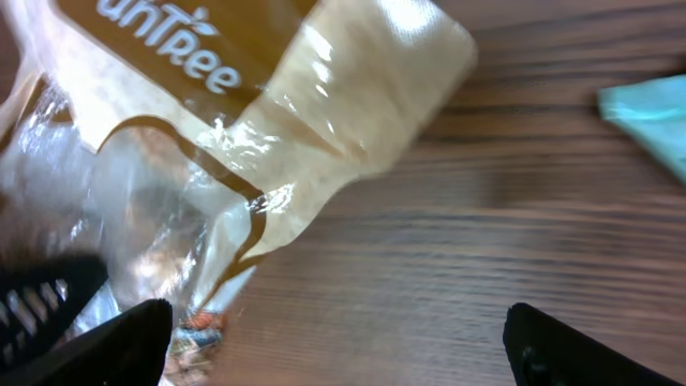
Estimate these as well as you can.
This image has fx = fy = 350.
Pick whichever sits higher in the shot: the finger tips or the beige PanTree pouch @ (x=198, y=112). the beige PanTree pouch @ (x=198, y=112)
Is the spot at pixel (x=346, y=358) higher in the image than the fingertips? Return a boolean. false
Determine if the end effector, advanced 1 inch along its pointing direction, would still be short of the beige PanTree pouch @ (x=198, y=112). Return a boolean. true
